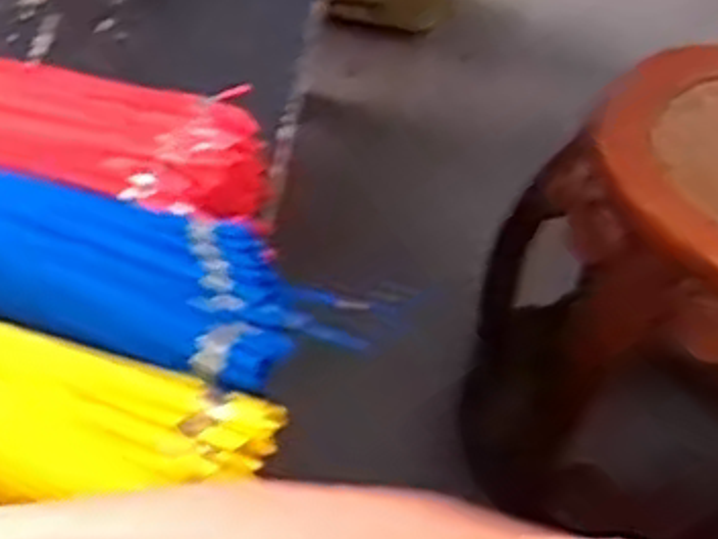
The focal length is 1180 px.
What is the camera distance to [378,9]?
160.1cm

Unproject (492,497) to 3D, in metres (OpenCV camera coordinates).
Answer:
(0.125, 0.233, 1.304)

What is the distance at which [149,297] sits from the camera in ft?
1.662

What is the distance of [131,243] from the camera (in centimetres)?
52.1

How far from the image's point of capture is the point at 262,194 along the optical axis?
61.4cm

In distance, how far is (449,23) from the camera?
1.577 m

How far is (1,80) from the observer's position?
22.43 inches

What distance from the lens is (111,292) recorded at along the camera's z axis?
1.655ft

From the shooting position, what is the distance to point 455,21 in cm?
157.3

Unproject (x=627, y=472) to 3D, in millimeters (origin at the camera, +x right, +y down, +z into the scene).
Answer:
(228, 182, 1175)

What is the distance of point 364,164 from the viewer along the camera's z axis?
1.455 metres

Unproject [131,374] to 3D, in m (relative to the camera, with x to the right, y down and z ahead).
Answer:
(-0.094, 0.043, 0.482)
